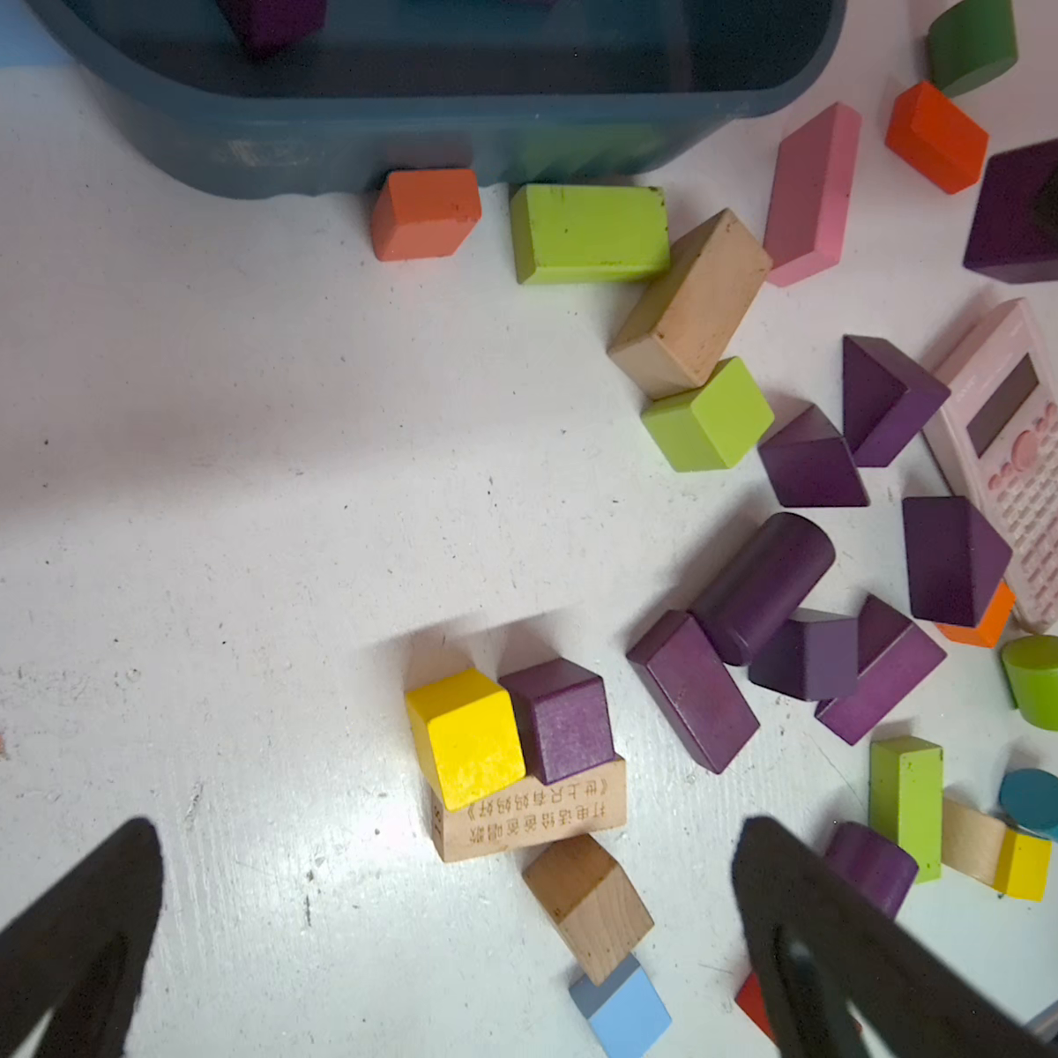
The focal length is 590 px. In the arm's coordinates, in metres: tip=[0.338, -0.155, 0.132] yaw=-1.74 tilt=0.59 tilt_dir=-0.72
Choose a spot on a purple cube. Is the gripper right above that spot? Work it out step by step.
Purple cube: pixel (558, 692)
Where the gripper would land: (334, 685)
Error right in the image ~ 0.071 m
Error up in the image ~ -0.001 m
Image right, in the arm's axes = (cos(yaw), sin(yaw)) = (cos(-1.74), sin(-1.74)) = (-0.168, -0.986)
Image up, in the arm's axes = (-sin(yaw), cos(yaw)) = (0.986, -0.168)
Move = error right * image right + error up * image up = 0.071 * (-0.168, -0.986) + (-0.001) * (0.986, -0.168) = (-0.013, -0.070) m
Target = tip + move = (0.338, -0.155) + (-0.013, -0.070) = (0.325, -0.225) m
Length of the move = sqrt((-0.013)**2 + (-0.070)**2) = 0.071 m
Lined up (within 0.02 m)? 0.071 >= 0.02, so no
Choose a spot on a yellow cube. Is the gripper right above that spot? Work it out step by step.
Yellow cube: pixel (458, 711)
Where the gripper would land: (334, 685)
Error right in the image ~ 0.034 m
Error up in the image ~ -0.003 m
Image right, in the arm's axes = (cos(yaw), sin(yaw)) = (cos(-1.74), sin(-1.74)) = (-0.168, -0.986)
Image up, in the arm's axes = (-sin(yaw), cos(yaw)) = (0.986, -0.168)
Move = error right * image right + error up * image up = 0.034 * (-0.168, -0.986) + (-0.003) * (0.986, -0.168) = (-0.009, -0.033) m
Target = tip + move = (0.338, -0.155) + (-0.009, -0.033) = (0.329, -0.188) m
Length of the move = sqrt((-0.009)**2 + (-0.033)**2) = 0.034 m
Lined up (within 0.02 m)? 0.034 >= 0.02, so no
